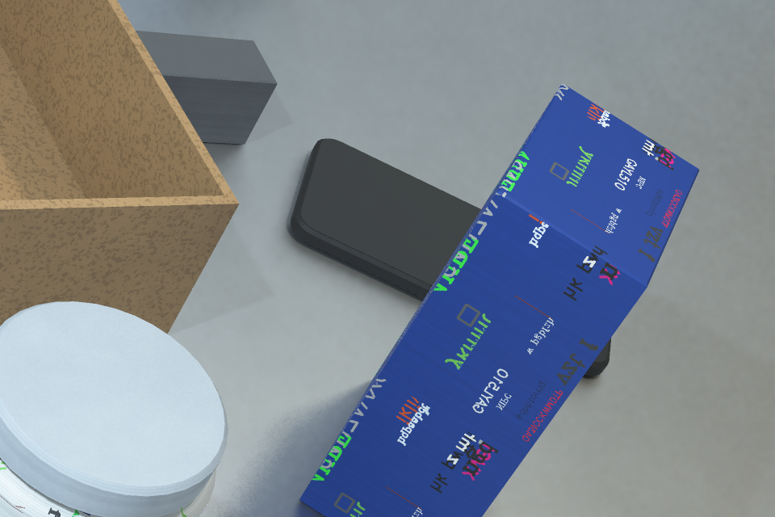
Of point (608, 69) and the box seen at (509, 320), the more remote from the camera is point (608, 69).
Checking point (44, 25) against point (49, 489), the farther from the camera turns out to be point (44, 25).
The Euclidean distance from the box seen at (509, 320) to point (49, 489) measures 8.0 in.
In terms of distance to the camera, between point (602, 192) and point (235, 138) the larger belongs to point (235, 138).
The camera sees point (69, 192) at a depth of 36.9 in.
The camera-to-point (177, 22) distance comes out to 42.1 in.
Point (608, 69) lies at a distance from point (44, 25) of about 14.8 in.
